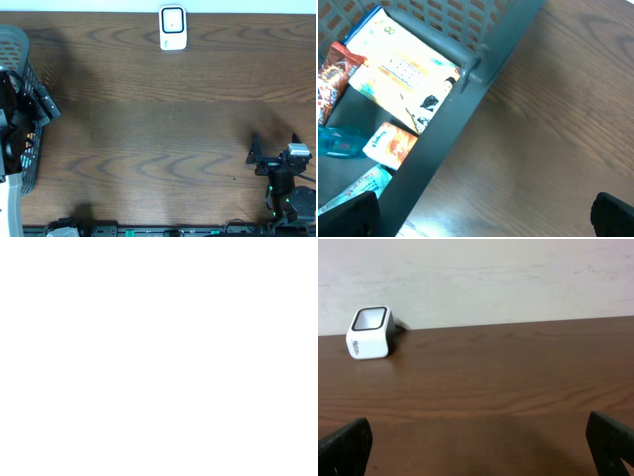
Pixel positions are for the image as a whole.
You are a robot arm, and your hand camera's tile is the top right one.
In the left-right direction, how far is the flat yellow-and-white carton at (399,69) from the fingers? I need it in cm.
12.9 to the left
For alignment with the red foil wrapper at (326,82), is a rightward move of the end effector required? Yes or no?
no
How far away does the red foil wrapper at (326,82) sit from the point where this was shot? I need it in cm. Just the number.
33.5
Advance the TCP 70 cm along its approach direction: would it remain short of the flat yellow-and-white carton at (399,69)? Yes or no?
no
